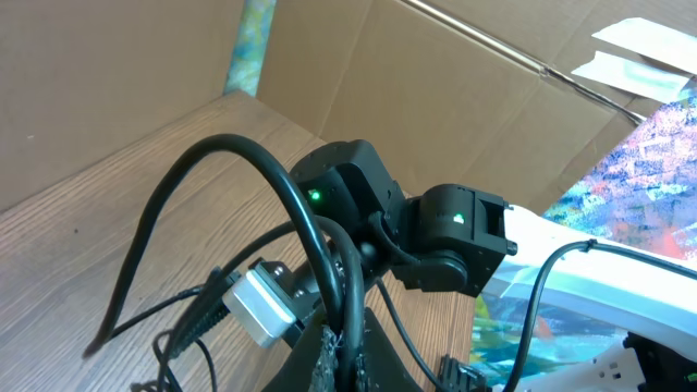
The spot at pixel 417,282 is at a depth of 27.5 cm.
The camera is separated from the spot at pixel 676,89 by 66.1 cm.
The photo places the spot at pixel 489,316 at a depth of 117.5 cm.
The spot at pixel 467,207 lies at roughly 27.8 cm from the camera.
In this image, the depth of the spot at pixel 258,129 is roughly 91.0 cm.
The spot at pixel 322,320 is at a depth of 8.1 cm.
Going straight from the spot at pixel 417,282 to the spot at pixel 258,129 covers 73.7 cm.
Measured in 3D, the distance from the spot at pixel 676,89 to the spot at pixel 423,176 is 52.8 cm.
